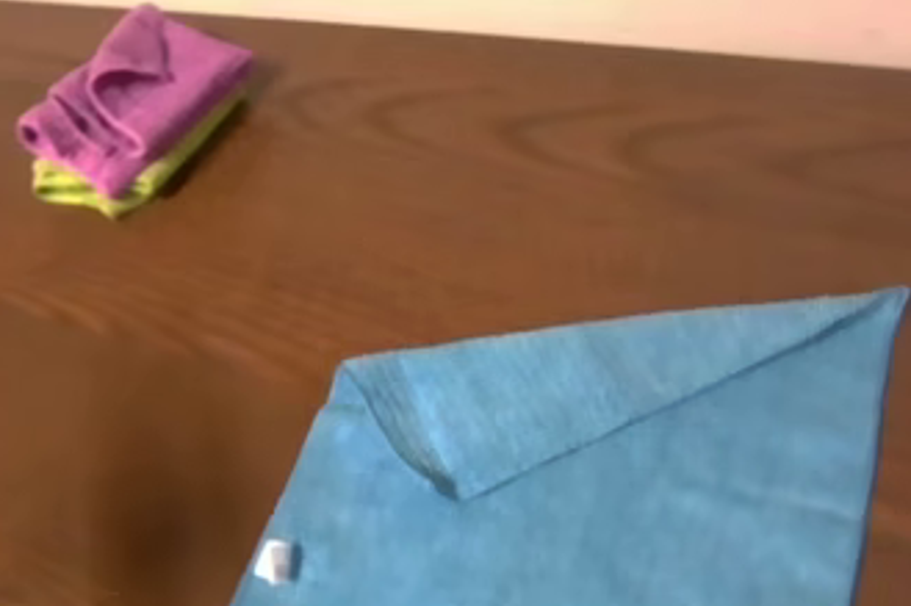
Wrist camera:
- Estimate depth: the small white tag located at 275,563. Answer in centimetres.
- About 50 cm from the camera.
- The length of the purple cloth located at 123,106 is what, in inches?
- 6 in.
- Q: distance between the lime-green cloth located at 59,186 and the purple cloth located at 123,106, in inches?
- Straight line: 4 in.
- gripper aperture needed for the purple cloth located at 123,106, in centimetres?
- 9 cm wide.
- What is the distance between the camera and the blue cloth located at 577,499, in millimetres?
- I'd estimate 483 mm.
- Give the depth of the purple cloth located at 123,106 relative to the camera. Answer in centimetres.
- Depth: 66 cm.
